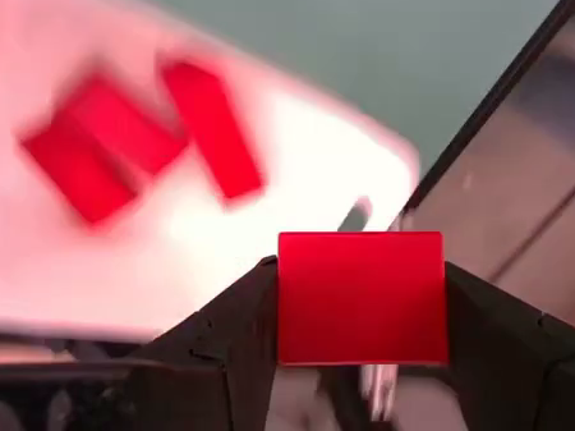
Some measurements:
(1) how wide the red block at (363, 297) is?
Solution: 3.7 centimeters
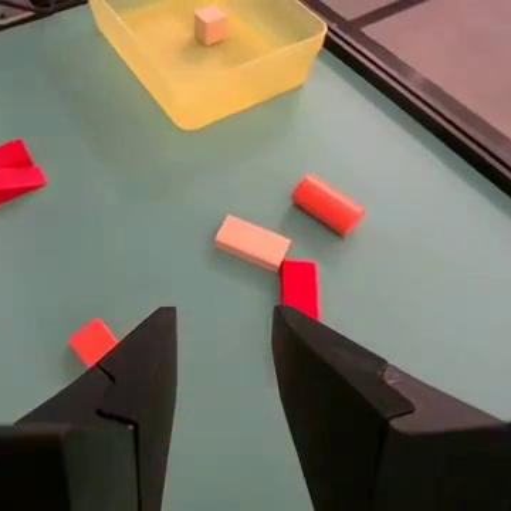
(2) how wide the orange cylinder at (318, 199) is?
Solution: 3.1 centimeters
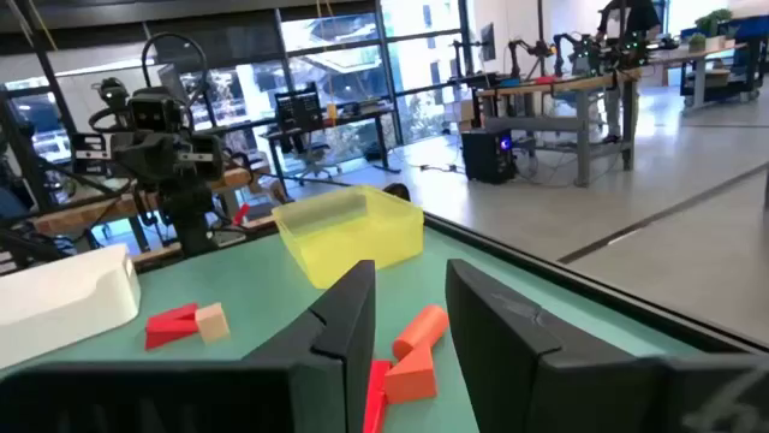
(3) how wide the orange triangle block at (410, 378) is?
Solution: 4.0 centimeters
